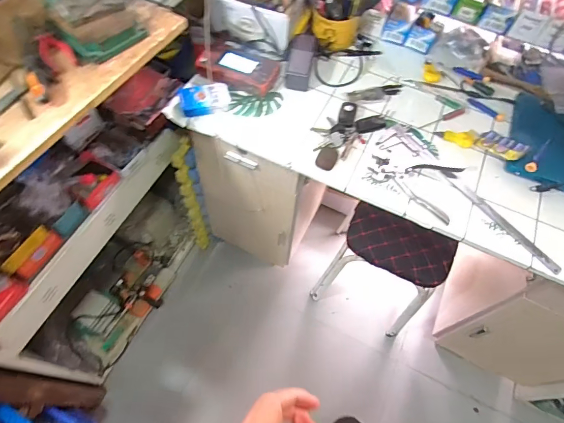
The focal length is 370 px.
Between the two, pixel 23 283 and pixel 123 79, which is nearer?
pixel 123 79

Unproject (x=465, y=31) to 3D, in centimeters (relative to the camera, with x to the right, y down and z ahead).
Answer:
(44.0, -43.2, 88.6)

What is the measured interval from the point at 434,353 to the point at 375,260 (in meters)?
0.538

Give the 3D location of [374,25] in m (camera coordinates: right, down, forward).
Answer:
(0.223, -0.450, 0.892)

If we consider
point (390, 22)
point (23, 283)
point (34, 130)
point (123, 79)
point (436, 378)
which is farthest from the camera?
point (436, 378)

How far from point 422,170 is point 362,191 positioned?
13.5cm

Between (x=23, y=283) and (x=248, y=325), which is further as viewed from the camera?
(x=248, y=325)

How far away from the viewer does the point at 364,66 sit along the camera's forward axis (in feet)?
2.830

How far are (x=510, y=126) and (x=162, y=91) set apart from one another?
0.799 metres

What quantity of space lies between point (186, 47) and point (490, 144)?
2.548ft

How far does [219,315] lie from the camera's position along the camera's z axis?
127.8 cm

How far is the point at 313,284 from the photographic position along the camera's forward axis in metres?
1.307

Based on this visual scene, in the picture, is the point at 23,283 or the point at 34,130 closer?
the point at 34,130

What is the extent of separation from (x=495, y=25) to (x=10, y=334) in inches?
45.52

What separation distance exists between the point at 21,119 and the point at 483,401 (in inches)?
54.75

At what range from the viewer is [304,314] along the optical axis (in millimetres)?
1271

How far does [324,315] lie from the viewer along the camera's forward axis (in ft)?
4.190

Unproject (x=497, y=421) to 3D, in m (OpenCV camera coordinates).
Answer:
(0.662, 0.644, 1.132)

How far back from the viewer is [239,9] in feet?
2.592

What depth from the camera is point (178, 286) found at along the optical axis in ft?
4.272

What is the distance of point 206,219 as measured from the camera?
1.213m

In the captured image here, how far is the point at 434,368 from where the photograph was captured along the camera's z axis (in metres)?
1.206

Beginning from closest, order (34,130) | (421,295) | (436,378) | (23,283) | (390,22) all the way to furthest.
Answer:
1. (34,130)
2. (23,283)
3. (390,22)
4. (421,295)
5. (436,378)
